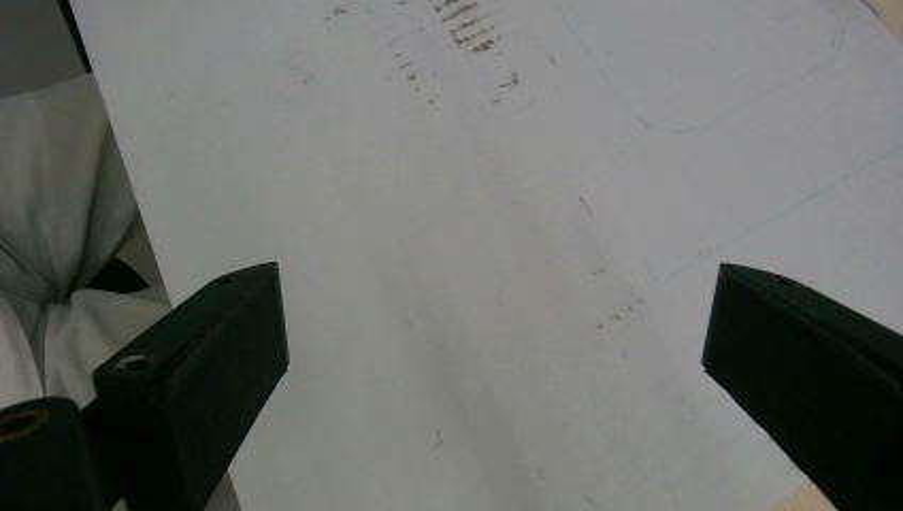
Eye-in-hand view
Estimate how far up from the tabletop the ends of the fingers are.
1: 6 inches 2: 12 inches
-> 1
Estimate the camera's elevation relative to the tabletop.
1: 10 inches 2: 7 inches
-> 1
